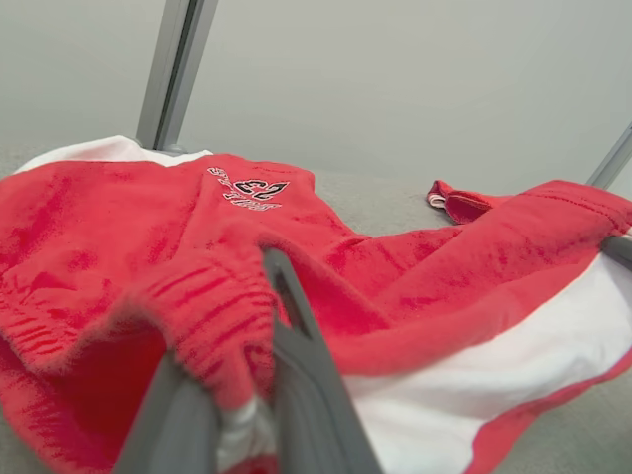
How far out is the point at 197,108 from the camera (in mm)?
724

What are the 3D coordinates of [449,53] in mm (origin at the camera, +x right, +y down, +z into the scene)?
(232, -323, 883)

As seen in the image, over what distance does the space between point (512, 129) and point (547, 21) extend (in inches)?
8.72

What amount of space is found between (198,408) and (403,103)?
0.90 meters

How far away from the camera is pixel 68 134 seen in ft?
2.13

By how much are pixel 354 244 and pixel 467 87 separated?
76.5 centimetres

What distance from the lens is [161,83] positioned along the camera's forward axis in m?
0.68

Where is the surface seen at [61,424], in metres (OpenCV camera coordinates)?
(-0.082, 0.061, 0.151)

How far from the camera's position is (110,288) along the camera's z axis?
206mm

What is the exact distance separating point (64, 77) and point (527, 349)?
2.071ft

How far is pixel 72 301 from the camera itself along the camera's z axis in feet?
0.62

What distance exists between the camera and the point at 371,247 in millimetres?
282

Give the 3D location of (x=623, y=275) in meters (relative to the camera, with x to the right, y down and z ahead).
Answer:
(0.153, 0.019, 0.263)

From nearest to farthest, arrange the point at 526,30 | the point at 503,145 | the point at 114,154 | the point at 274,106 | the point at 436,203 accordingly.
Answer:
the point at 114,154 < the point at 436,203 < the point at 274,106 < the point at 526,30 < the point at 503,145

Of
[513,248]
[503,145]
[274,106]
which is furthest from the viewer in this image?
[503,145]

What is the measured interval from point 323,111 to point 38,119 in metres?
0.44

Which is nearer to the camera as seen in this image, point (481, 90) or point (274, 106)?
point (274, 106)

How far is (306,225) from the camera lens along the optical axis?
1.068 ft

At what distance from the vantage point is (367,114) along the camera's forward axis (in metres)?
0.88

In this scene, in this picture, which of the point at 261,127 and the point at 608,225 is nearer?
the point at 608,225

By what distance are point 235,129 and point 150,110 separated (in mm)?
141

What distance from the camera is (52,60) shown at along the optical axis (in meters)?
0.58

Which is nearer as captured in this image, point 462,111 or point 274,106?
point 274,106
